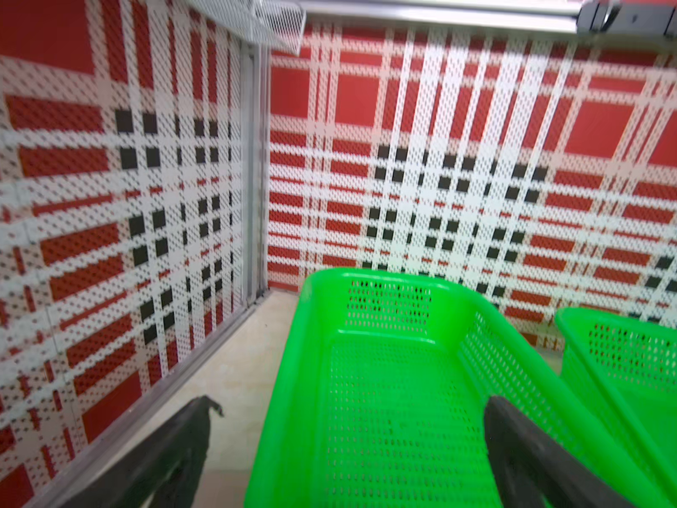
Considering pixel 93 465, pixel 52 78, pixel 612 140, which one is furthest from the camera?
pixel 612 140

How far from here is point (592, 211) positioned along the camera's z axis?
0.446 m

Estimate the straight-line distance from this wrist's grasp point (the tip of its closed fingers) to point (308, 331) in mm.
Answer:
227

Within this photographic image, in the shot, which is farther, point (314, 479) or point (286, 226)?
point (286, 226)

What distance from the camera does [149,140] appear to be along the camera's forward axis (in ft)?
1.060

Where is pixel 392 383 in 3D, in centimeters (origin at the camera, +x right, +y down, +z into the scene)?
(7.1, 15.8, 37.2)

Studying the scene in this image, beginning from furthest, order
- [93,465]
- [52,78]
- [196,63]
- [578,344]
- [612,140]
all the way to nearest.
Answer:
1. [612,140]
2. [196,63]
3. [578,344]
4. [93,465]
5. [52,78]

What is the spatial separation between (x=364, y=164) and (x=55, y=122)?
38.5 cm

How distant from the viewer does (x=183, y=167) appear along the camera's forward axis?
379mm

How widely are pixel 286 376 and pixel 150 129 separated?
291mm

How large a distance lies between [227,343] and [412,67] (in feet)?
1.559

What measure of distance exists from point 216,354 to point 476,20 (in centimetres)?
54.7

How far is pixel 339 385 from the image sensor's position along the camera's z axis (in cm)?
36.1

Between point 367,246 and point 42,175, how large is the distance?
43.7cm

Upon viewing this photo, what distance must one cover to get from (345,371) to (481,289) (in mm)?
315

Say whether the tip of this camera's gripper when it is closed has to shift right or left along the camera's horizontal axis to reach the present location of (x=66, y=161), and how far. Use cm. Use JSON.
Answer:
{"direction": "left", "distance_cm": 23.5}

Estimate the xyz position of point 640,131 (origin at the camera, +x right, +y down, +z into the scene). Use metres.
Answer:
(0.434, -0.164, 0.396)

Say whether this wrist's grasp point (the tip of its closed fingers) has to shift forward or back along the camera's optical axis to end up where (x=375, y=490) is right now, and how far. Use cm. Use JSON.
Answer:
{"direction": "forward", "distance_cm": 16.3}

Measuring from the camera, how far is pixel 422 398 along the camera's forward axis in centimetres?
35.6

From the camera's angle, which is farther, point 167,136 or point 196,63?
point 196,63

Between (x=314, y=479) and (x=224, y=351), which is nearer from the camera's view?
(x=314, y=479)

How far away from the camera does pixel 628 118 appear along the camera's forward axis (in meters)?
0.394

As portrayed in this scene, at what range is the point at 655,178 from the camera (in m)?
0.411

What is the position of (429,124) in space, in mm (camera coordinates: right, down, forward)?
(148, -196, 455)

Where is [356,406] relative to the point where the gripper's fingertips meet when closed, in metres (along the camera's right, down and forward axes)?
(0.019, 0.118, 0.240)

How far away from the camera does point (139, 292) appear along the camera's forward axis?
34.7 cm

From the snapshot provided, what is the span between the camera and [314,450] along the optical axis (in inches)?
11.12
